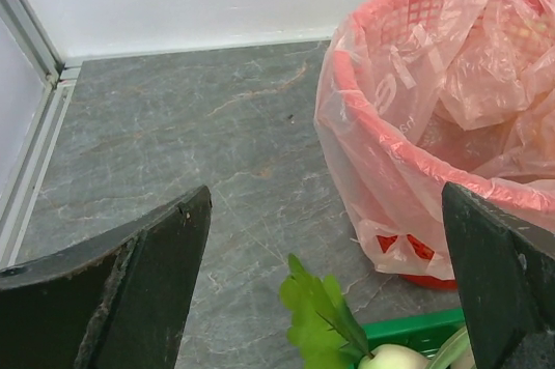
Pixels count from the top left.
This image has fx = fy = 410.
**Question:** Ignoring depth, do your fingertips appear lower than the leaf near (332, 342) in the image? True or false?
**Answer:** False.

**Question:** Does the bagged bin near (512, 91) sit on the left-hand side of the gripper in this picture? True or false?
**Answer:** False.

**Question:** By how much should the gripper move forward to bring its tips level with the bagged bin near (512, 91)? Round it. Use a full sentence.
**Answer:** The forward offset of the bagged bin near (512, 91) from the gripper's fingertips along the gripper's pointing direction is 19 cm.

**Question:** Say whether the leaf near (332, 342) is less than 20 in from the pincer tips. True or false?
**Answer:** True.

